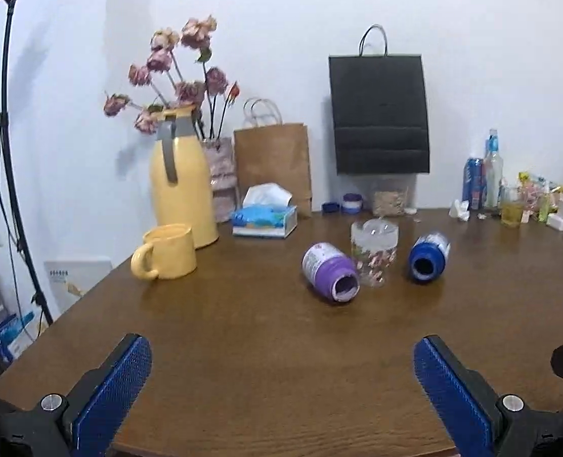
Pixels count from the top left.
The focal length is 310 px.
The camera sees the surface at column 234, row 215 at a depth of 73.3 cm.
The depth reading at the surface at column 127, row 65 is 84.6 cm.
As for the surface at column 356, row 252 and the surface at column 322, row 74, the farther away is the surface at column 322, row 74.
